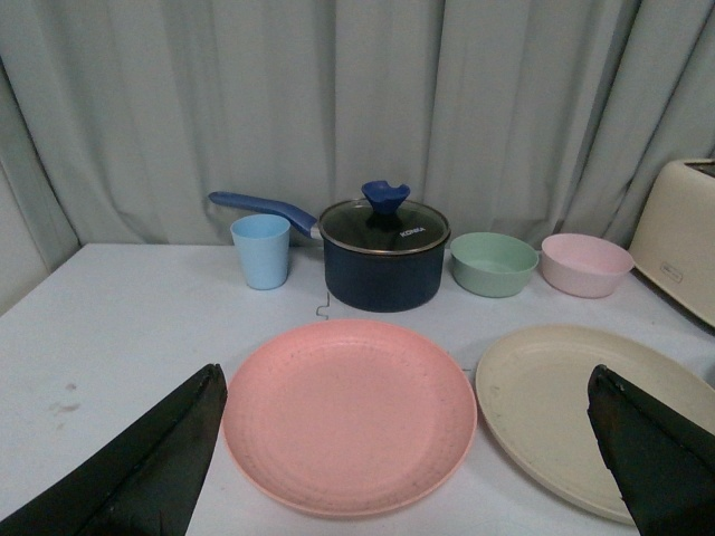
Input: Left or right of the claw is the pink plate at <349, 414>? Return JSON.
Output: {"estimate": "left"}
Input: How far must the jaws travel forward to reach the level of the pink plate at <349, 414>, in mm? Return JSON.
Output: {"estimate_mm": 221}
